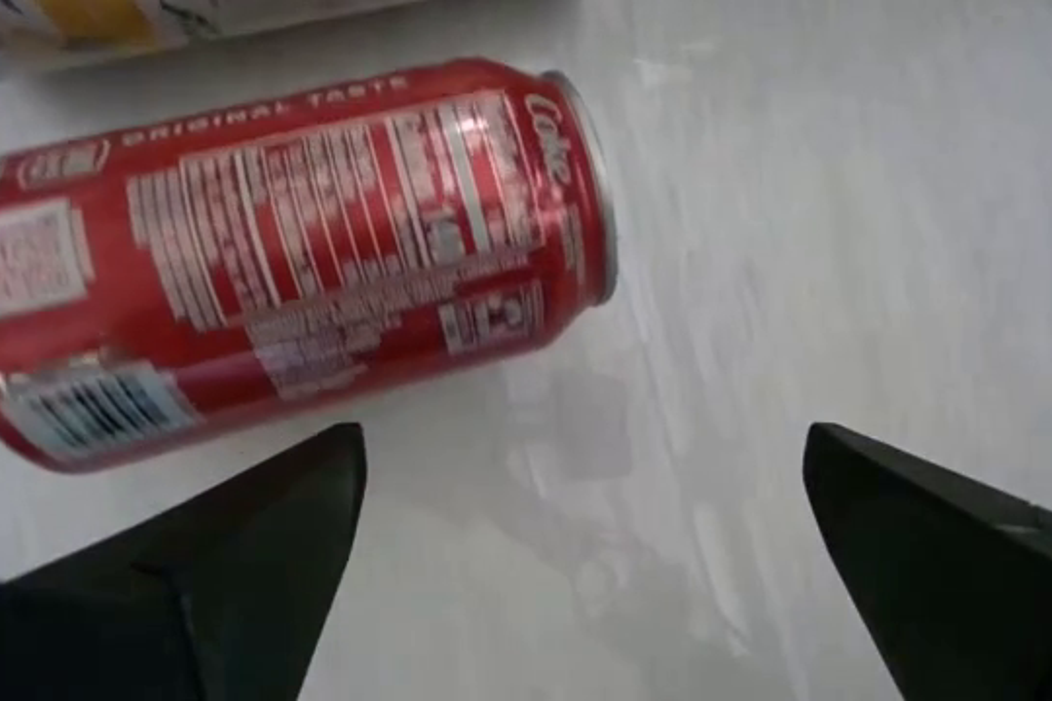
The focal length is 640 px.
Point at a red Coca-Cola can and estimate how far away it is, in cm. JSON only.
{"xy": [209, 271], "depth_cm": 9.7}
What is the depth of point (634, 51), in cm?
18.7
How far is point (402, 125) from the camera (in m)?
0.102
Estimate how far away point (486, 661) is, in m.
0.181
